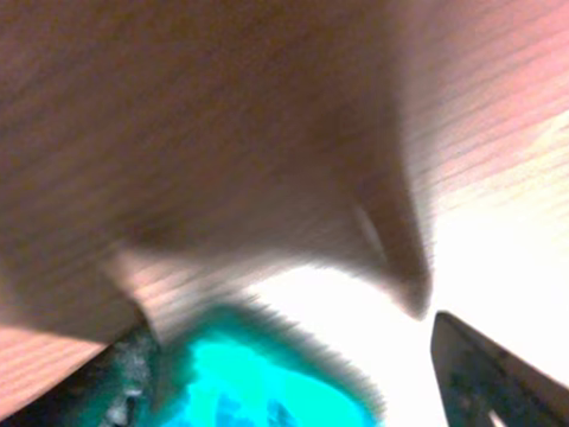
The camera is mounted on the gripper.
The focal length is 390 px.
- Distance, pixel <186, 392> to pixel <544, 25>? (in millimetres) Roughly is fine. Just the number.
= 113
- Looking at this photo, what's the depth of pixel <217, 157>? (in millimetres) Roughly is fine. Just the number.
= 77
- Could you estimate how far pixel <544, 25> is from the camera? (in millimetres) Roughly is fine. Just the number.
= 72
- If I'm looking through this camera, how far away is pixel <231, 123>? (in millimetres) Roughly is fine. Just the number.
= 74
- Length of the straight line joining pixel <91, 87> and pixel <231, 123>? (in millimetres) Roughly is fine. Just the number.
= 26
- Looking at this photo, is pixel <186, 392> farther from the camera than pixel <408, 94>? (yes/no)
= Yes
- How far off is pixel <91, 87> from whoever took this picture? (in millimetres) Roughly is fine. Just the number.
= 69
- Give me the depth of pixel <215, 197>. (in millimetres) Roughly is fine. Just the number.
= 81
